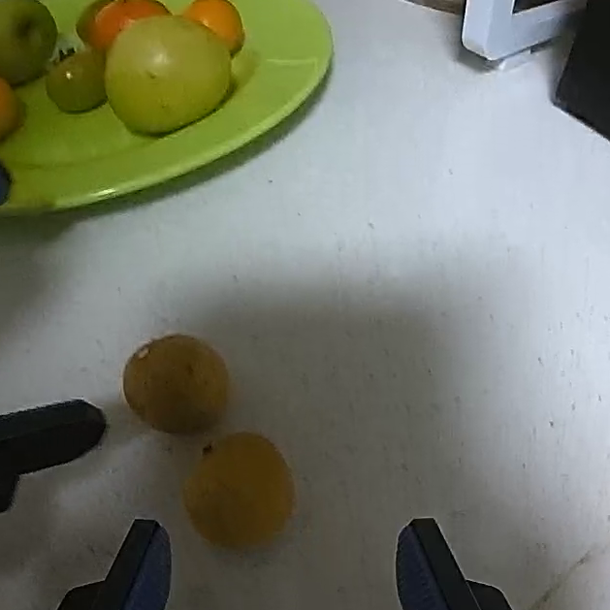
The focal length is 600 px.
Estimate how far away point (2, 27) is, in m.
0.232
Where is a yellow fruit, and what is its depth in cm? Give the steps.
Position in the image: (239, 495)
Edge pixels: (214, 443), (263, 542)
Span in the image = sqrt((263 - 214)^2 + (542 - 443)^2) = 110 px
True span ≈ 2.6 cm
Depth = focal length * true span / span in the image = 600 * 2.6 / 110 = 14.2 cm
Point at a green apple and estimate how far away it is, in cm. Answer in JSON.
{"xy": [13, 35], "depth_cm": 23.6}
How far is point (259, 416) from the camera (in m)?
0.169
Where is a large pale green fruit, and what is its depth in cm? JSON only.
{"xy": [169, 70], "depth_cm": 19.7}
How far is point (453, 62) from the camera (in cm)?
26.9
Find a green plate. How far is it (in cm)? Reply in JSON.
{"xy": [67, 162], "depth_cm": 22.3}
